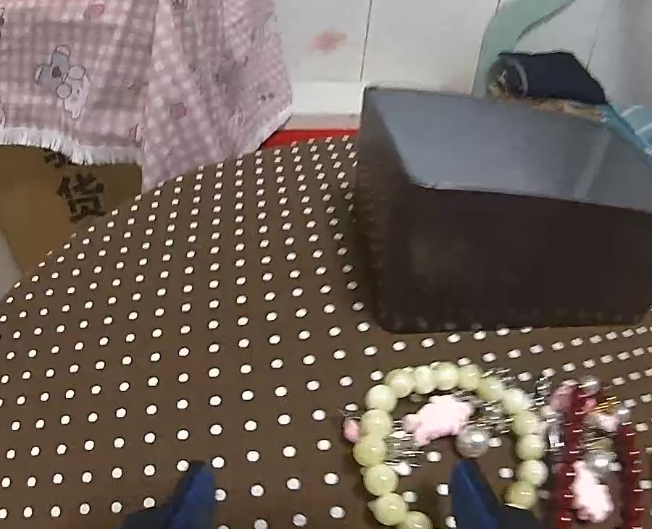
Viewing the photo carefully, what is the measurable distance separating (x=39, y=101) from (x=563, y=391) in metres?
0.776

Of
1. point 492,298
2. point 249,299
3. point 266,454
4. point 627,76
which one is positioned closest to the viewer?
point 266,454

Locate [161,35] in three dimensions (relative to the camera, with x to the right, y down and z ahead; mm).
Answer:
(-228, -337, 549)

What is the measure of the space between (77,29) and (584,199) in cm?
68.4

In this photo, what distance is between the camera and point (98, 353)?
0.534 ft

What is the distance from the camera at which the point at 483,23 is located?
1.264 m

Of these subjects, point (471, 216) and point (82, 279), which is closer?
point (471, 216)

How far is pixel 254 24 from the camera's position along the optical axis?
98.9 centimetres

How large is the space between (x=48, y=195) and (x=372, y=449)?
84.5 centimetres

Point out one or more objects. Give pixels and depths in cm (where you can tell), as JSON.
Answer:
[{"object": "pale green bead bracelet", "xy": [393, 441]}, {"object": "polka-dot tablecloth", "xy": [190, 376], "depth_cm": 15.7}]

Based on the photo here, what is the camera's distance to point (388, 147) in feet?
0.512

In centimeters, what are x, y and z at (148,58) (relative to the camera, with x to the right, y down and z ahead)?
(-25.2, -30.9, 56.7)

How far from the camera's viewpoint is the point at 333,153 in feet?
0.952

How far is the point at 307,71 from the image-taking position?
135.1cm

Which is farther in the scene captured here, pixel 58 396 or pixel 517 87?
pixel 517 87

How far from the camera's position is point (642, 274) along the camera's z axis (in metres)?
0.164

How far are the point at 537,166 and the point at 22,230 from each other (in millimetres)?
948

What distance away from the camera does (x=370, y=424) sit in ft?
0.427
